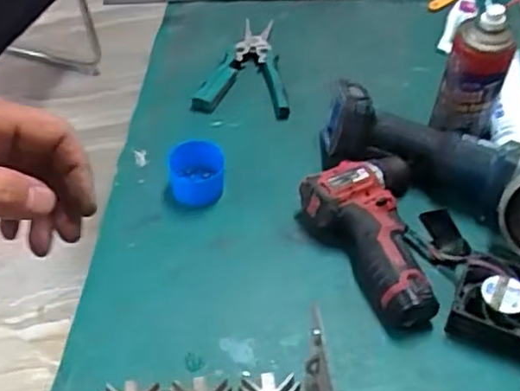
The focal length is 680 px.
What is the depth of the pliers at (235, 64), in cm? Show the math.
Opposite edges: (273, 20), (273, 108)
Real span across the line of sight ≈ 12.0 cm
Span in the image = 108 − 20 = 88 px
Distance from the camera = focal length × real span ÷ span in the image = 680 × 12.0 ÷ 88 = 92.7 cm
